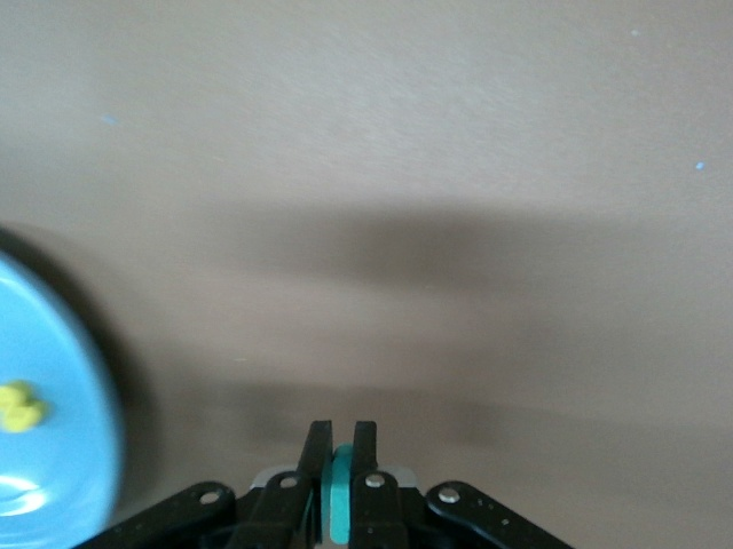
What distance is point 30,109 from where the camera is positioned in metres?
0.188

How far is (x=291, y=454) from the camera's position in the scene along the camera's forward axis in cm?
21.2

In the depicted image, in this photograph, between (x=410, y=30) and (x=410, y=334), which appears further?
(x=410, y=334)

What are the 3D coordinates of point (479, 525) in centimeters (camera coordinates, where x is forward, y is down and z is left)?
(9.8, 5.5, -2.4)

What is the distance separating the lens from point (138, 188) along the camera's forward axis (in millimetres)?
190

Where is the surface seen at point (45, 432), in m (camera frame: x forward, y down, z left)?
(0.217, 0.076, 0.160)

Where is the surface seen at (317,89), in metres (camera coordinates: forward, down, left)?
(0.174, -0.075, 0.021)

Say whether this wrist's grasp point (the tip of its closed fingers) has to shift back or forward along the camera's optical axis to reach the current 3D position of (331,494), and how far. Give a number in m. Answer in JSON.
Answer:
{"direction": "back", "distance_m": 0.030}

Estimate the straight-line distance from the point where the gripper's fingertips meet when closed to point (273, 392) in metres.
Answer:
0.055

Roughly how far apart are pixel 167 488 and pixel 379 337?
138 mm

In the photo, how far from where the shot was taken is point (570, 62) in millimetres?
162

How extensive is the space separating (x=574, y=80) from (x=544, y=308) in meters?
0.088

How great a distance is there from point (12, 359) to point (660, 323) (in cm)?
29.1

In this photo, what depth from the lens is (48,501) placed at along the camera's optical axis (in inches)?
8.75

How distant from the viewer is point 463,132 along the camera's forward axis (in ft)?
0.563

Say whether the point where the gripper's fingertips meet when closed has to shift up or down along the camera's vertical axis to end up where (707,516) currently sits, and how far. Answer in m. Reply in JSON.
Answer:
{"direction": "down", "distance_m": 0.044}

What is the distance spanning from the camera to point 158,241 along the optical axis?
0.639 ft

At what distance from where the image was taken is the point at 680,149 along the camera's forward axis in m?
0.165

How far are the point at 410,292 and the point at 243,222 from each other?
77 millimetres

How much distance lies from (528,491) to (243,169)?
192 mm

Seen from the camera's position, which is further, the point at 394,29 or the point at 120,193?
the point at 120,193

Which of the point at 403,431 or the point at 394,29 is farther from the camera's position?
the point at 403,431

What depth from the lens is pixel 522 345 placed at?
18.8 centimetres

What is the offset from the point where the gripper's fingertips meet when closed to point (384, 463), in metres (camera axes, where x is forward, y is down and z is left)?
(0.044, 0.025, -0.017)

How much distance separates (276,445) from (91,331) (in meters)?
0.103
